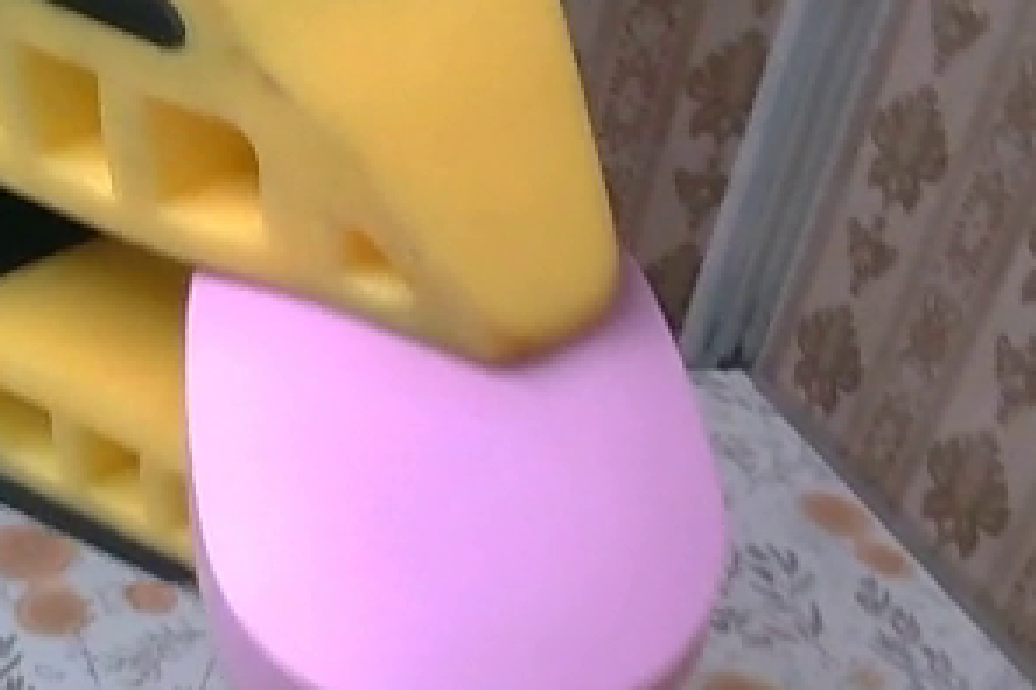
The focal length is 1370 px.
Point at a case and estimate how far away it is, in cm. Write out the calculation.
Location: (453, 541)
Edges: (198, 557), (726, 543)
Size in pixels = sqrt((726 - 198)^2 + (557 - 543)^2) = 528 px
Real size: about 3.8 cm
Depth = focal length * real size / size in pixels = 1370 * 3.8 / 528 = 9.9 cm
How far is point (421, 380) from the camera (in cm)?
10.4
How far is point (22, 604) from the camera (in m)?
0.541
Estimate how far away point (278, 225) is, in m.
0.104
